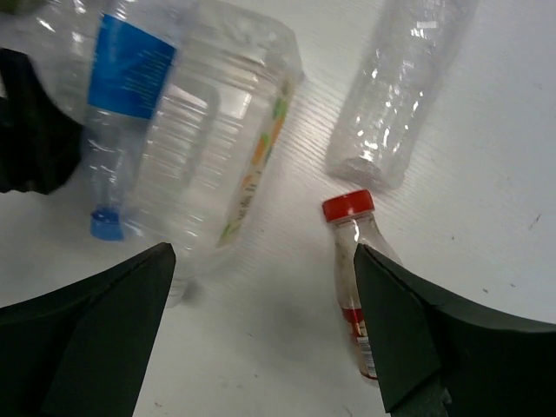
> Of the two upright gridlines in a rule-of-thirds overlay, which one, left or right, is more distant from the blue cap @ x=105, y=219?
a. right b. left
a
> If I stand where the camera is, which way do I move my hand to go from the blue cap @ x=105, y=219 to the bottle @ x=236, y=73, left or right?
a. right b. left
a
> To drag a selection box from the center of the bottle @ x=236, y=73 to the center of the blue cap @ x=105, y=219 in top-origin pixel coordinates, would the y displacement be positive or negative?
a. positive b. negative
a
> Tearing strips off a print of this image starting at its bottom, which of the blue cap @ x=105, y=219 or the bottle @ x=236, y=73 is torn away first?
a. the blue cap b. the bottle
a
